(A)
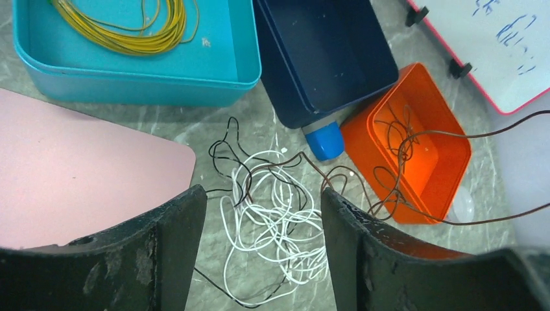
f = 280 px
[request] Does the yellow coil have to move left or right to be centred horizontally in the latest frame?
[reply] Right.
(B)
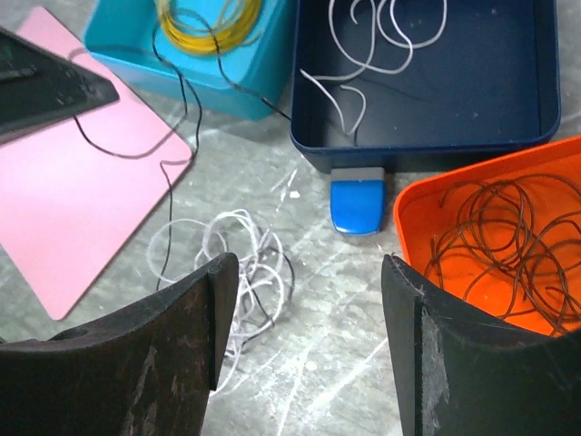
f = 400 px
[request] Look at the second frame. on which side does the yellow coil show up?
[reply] Left.
